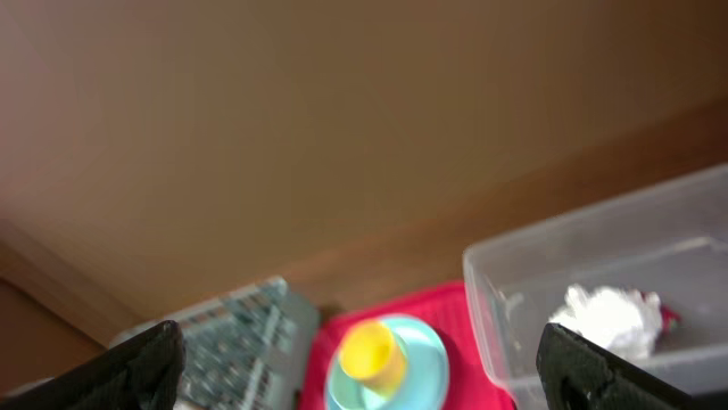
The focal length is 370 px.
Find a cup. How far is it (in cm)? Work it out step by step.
Location: (372, 359)
Opposite edges: (345, 337), (404, 374)
Size in pixels = sqrt((404 - 345)**2 + (374 - 337)**2) = 70 px
Real size ~ 8.7 cm
Distance from the camera = focal length * real size / size in pixels = 370 * 8.7 / 70 = 46.0 cm
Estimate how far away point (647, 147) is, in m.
0.586
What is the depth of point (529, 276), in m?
0.495
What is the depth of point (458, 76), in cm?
58.1
